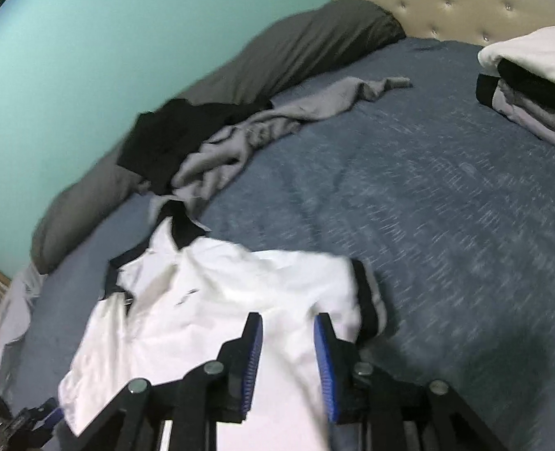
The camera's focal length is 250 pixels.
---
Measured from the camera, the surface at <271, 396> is 0.148 m away.
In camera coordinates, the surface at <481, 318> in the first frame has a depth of 0.120 m.
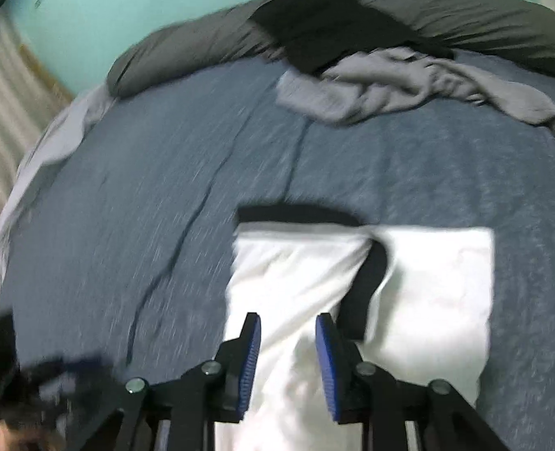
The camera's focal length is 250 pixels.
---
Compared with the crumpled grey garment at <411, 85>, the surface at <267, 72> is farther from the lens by 0.215 m.
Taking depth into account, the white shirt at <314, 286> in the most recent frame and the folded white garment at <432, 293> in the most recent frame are 0.091 m apart.
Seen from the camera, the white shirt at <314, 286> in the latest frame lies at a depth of 0.176 m.
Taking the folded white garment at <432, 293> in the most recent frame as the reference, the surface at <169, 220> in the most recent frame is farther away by 0.167 m.
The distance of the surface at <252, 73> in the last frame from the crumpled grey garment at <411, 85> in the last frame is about 0.394 m.
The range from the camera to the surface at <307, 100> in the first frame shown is 0.541 m.
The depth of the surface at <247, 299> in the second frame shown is 0.203 m.
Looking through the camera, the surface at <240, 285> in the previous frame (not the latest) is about 0.239 m away.
